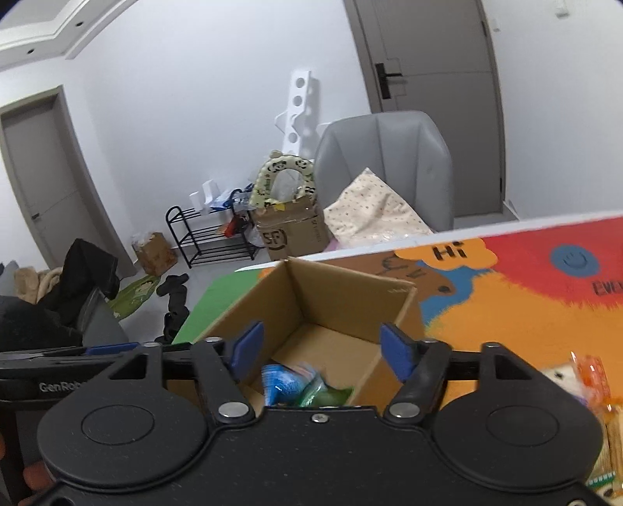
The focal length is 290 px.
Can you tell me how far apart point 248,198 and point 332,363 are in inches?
60.31

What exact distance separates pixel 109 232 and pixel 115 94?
3.962 feet

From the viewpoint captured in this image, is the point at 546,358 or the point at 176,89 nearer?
the point at 546,358

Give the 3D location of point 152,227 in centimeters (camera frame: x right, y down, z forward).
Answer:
(-149.4, -26.0, 229.6)

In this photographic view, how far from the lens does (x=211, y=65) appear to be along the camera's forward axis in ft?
5.00

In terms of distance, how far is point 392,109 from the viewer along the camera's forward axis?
1.58 metres

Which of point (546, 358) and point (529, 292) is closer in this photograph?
point (546, 358)

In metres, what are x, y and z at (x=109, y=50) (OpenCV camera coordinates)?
(-1.675, -1.652, 1.407)

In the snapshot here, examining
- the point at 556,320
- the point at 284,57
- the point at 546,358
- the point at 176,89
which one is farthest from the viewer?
the point at 176,89

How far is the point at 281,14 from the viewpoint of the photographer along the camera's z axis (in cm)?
131.4

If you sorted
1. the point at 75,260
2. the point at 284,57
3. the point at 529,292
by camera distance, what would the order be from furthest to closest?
the point at 284,57 > the point at 75,260 > the point at 529,292

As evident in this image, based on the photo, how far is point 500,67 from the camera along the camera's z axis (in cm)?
122.6

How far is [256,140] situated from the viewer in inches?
70.54

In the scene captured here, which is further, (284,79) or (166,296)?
(166,296)

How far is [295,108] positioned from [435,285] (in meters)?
1.55

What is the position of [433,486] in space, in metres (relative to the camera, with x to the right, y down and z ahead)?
(0.019, 0.038, 0.035)

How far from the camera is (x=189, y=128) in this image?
70.03 inches

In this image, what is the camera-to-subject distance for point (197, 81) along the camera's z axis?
1589 millimetres

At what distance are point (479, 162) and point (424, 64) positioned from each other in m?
0.74

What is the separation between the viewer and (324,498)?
3.4cm

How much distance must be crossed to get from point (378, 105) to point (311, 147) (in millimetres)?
499

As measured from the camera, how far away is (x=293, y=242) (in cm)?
180.7

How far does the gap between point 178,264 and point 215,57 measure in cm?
169.1
